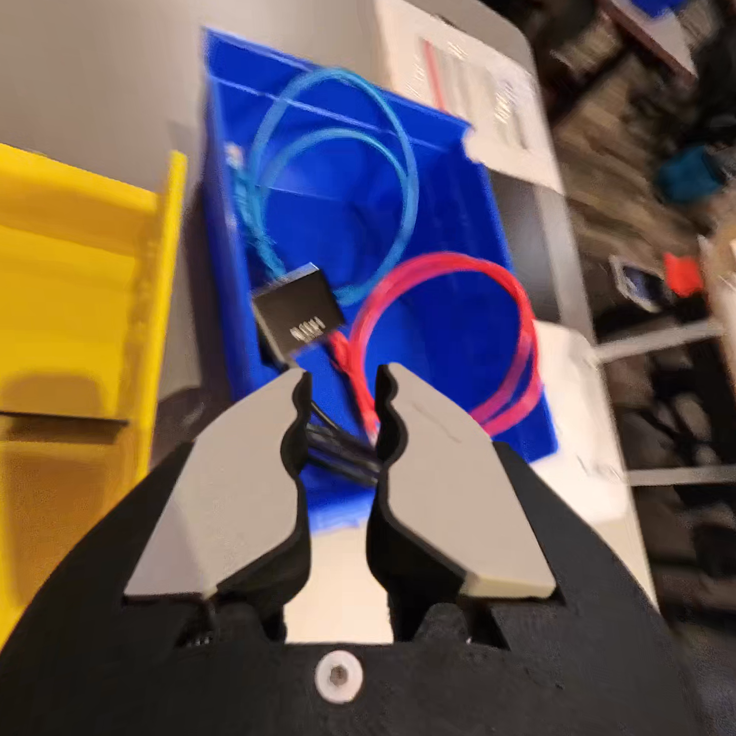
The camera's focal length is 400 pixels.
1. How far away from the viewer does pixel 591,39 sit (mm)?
3373
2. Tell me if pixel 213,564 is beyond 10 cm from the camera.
No.
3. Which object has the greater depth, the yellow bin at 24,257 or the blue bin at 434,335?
blue bin
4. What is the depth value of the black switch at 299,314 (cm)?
29.3
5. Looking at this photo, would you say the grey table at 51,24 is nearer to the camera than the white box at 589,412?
Yes.
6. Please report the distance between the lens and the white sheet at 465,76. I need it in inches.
22.6
